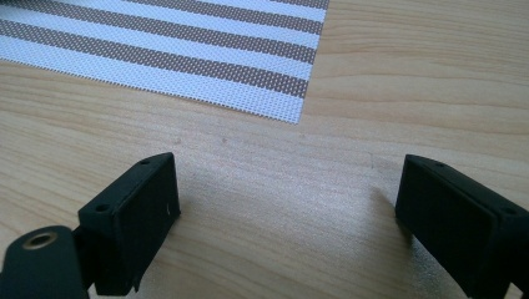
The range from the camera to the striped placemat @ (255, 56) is 138 mm.
